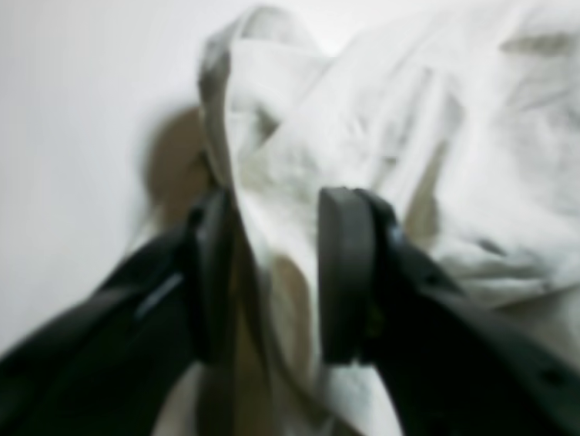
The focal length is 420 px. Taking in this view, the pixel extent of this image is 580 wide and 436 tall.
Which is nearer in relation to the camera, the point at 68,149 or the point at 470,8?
the point at 68,149

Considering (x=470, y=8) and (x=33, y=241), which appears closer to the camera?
(x=33, y=241)

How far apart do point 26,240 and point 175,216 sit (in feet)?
0.16

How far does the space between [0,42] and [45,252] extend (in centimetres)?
7.8

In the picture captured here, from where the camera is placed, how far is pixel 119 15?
0.16m

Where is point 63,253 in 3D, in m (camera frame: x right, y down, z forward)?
(-0.076, 0.012, 0.138)

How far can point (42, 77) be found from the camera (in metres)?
0.15

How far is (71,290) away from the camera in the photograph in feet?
0.45

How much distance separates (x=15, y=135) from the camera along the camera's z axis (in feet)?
0.47

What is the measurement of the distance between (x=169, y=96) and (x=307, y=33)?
64 millimetres

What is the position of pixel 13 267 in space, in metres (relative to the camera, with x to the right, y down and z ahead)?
(-0.090, 0.016, 0.133)

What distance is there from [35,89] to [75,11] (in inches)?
1.39

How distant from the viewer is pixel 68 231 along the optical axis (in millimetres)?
140

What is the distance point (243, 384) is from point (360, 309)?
0.06 m

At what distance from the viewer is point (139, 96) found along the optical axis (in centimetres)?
15.8

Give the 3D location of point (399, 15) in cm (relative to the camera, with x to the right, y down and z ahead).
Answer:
(5.0, -9.3, 19.8)

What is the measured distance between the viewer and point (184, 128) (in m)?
0.16

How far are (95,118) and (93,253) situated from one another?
0.162 feet

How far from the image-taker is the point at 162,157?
15.5 cm

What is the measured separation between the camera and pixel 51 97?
0.15m
